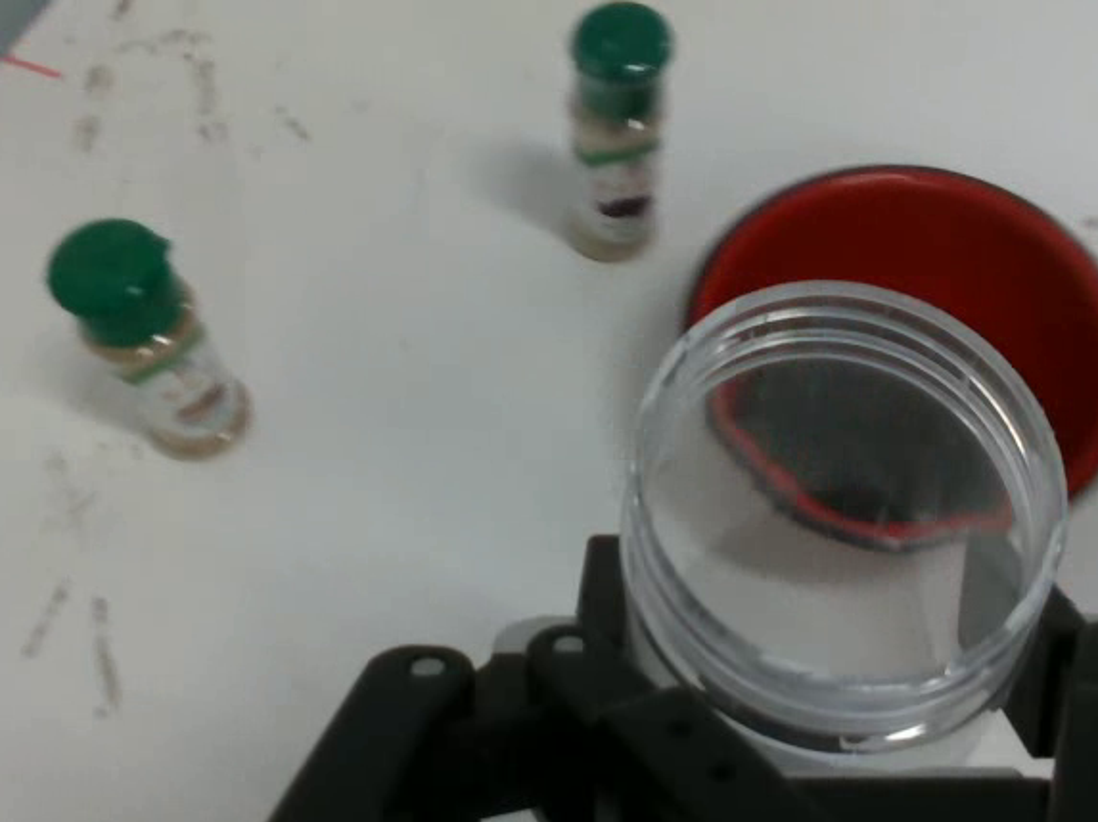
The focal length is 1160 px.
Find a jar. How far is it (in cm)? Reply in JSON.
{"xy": [112, 278], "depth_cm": 35.7}
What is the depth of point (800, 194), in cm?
42.3
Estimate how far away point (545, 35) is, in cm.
54.3
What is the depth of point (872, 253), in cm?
44.5
